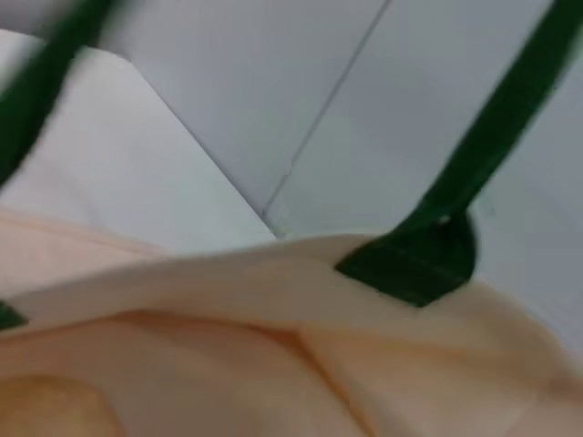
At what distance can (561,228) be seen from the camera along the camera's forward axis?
0.357 meters

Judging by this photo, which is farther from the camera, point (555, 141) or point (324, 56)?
point (324, 56)

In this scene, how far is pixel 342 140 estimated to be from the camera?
48.9cm

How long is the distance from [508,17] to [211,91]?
326 mm

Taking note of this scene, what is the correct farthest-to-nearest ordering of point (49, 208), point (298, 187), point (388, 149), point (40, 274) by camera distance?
point (298, 187)
point (388, 149)
point (49, 208)
point (40, 274)

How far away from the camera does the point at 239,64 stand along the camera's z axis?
0.577m

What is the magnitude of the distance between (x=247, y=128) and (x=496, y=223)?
0.926 ft

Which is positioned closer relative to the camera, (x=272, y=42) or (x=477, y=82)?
(x=477, y=82)

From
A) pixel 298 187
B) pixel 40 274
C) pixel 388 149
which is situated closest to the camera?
pixel 40 274

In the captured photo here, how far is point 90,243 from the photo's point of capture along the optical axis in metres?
0.387

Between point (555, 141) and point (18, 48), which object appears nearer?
point (555, 141)

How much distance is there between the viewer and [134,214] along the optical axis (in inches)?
17.57

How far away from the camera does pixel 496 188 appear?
0.388m

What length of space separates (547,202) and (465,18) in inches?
5.96

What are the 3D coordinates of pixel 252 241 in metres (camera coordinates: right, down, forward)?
(-0.041, 0.020, 0.505)

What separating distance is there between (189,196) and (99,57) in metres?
0.277

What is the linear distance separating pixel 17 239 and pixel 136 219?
99mm

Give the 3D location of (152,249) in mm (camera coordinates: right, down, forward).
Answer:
(-109, 23, 417)

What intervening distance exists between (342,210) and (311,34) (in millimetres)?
167

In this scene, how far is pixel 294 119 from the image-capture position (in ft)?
1.729

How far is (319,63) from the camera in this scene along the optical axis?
19.90 inches

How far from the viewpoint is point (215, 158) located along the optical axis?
602 millimetres

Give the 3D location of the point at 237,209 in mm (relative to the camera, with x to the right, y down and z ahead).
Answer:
(-59, -10, 537)
